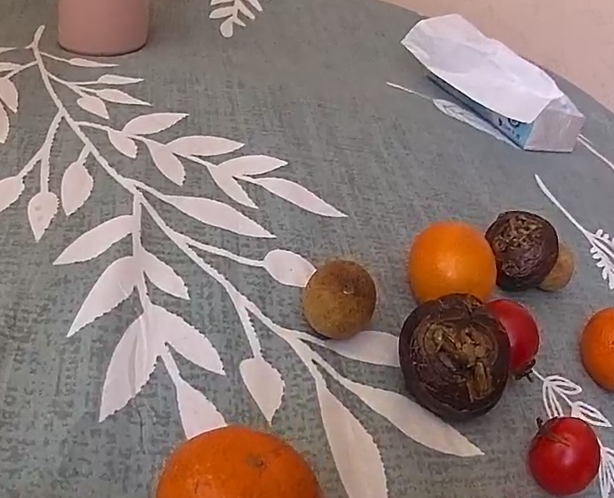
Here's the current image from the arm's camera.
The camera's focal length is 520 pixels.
Input: Pixel (449, 96) is how far from the camera?
Output: 16.9 inches.
Input: How far off is pixel (449, 96) from pixel (329, 177)?
Output: 8.7 inches.
Input: Guess how far pixel (333, 194) is from the lens.
Output: 10.1 inches.
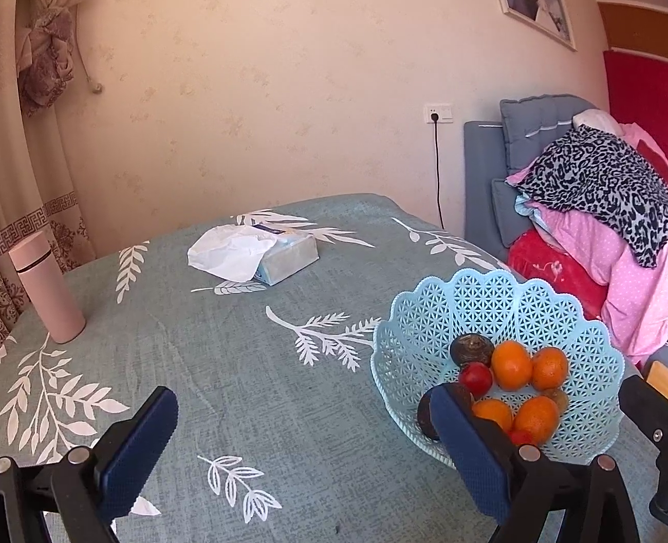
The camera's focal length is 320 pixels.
Input: Pixel (306, 169) is how far from the camera?
Output: 46.6 inches.
Input: How far off is pixel (279, 79) from pixel (487, 155)?
Output: 41.1 inches.
Input: Guess how far pixel (485, 74) is from the lens.
Output: 52.1 inches.
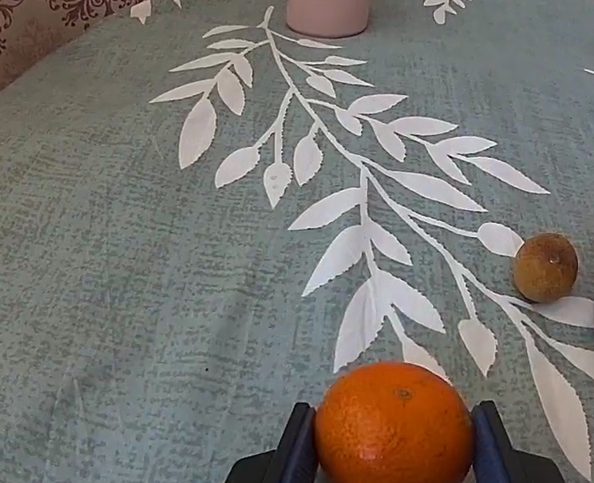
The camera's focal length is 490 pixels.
Input: Pixel (565, 399) is how far from the camera?
Output: 5.5 inches.
Input: How far off is pixel (488, 96) from pixel (45, 164)?
Output: 9.9 inches.
Input: Guess how far pixel (151, 479) is from the lens.
Output: 4.8 inches.
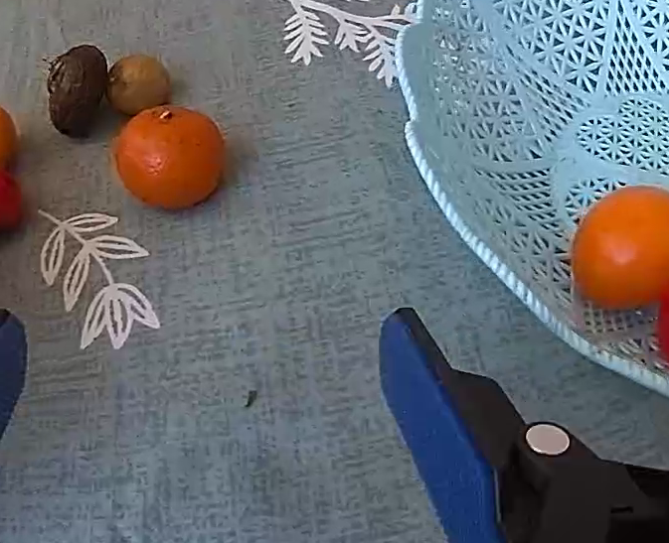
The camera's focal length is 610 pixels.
Input: Pixel (39, 9) is how far from the camera?
Output: 12.3 inches.
Input: How far off is pixel (243, 431) from pixel (152, 157)?
Output: 3.8 inches.
Input: Guess how far pixel (152, 157) is from the lens.
Output: 7.9 inches.
